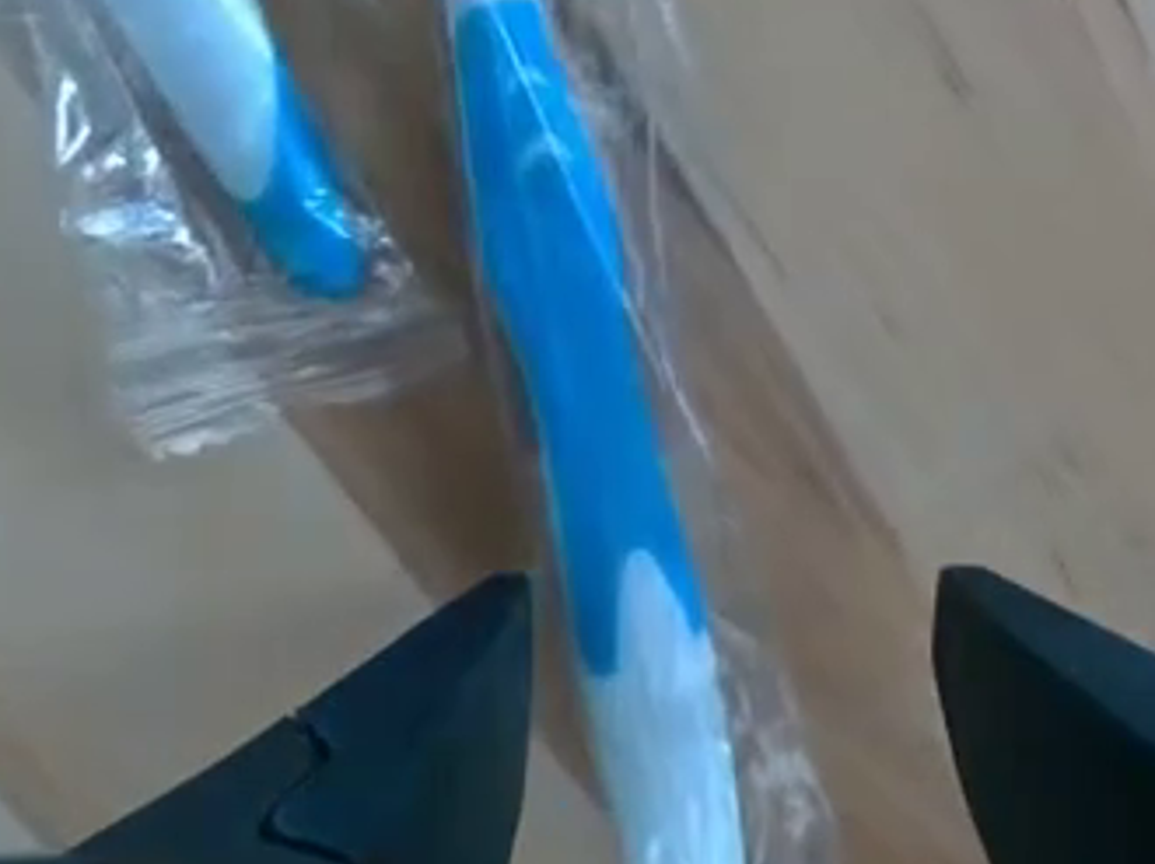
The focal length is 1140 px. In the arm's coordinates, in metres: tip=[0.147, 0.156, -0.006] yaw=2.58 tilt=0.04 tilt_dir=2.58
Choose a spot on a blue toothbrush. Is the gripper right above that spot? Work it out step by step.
Blue toothbrush: at (572, 452)
Going straight down, the gripper lands at: (745, 572)
Error right in the image ~ -0.017 m
Error up in the image ~ 0.018 m
Image right, in the arm's axes = (cos(yaw), sin(yaw)) = (cos(2.58), sin(2.58)) = (-0.846, 0.533)
Image up, in the arm's axes = (-sin(yaw), cos(yaw)) = (-0.533, -0.846)
Move = error right * image right + error up * image up = -0.017 * (-0.846, 0.533) + 0.018 * (-0.533, -0.846) = (0.005, -0.024) m
Target = tip + move = (0.147, 0.156) + (0.005, -0.024) = (0.152, 0.132) m
Length of the move = sqrt(0.005**2 + (-0.024)**2) = 0.025 m
Lined up (within 0.02 m)? 0.025 >= 0.02, so no
